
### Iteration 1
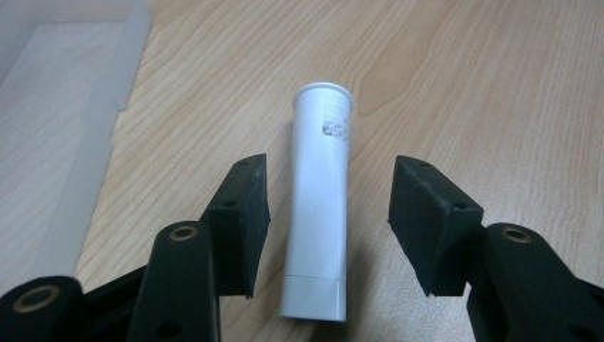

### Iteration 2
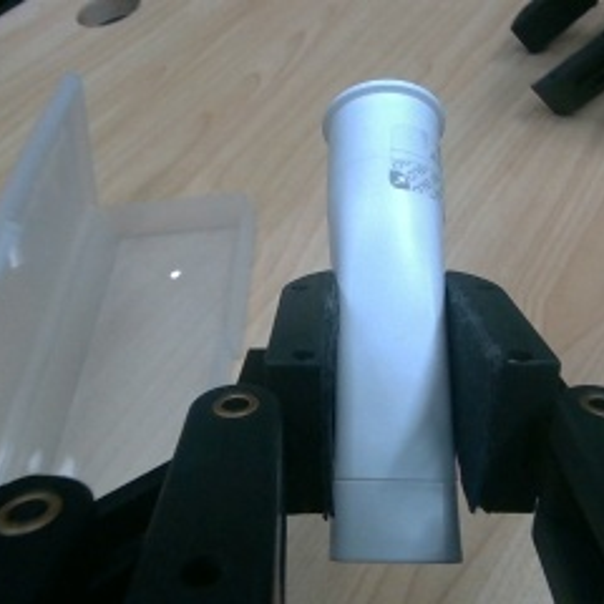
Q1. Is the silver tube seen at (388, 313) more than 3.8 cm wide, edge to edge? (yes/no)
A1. No

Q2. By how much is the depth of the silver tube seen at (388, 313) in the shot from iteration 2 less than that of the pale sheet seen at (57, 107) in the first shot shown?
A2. 5.9 cm

